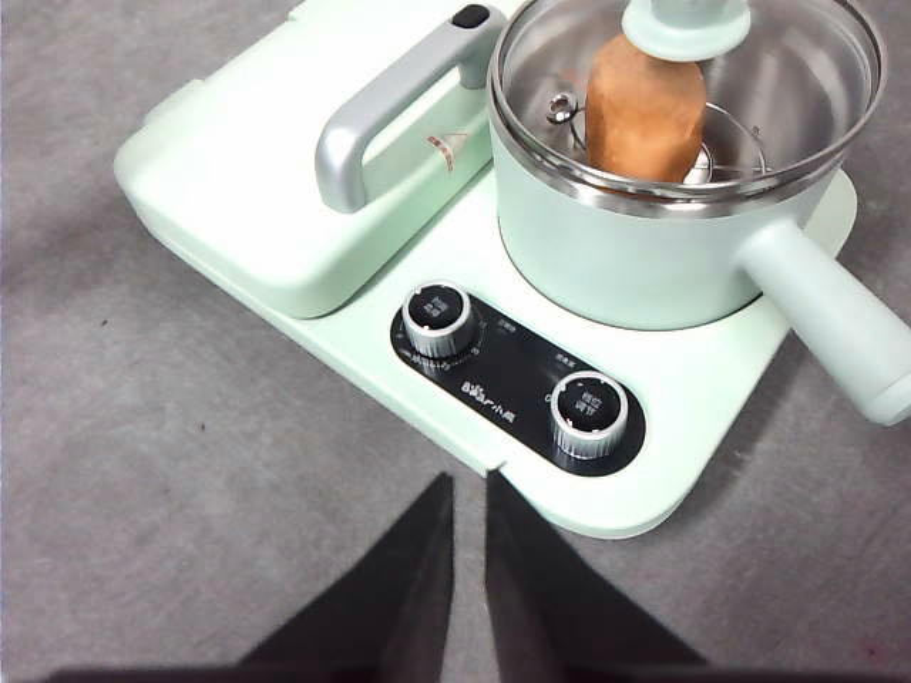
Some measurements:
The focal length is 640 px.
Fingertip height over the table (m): 0.205
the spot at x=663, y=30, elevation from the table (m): 0.167
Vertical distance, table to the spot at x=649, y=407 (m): 0.054
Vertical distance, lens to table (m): 0.325
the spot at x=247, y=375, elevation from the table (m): 0.000
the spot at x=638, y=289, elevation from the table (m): 0.087
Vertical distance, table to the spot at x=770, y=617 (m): 0.000
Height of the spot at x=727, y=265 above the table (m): 0.103
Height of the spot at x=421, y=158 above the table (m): 0.090
